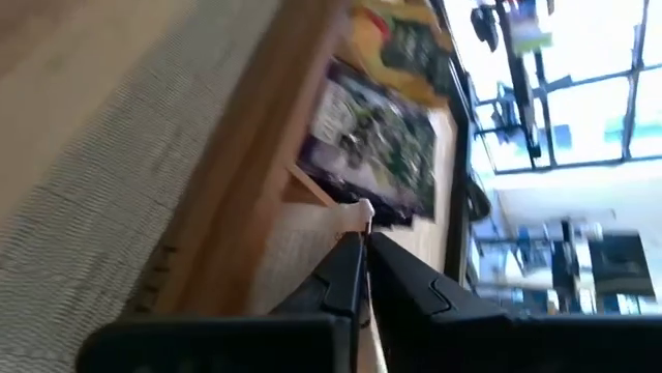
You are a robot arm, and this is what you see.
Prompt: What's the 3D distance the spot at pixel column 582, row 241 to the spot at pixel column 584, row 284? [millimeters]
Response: Approximately 402 millimeters.

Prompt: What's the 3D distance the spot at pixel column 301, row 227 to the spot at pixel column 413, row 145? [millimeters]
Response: Approximately 83 millimeters.

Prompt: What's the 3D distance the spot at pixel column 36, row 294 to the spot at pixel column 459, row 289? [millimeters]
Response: Approximately 117 millimeters.

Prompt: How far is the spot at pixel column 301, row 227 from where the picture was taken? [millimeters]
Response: Maybe 116 millimeters.

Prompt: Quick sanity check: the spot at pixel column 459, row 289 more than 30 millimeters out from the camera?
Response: Yep

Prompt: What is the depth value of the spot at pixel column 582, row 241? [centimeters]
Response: Somewhere near 297.2 centimeters.

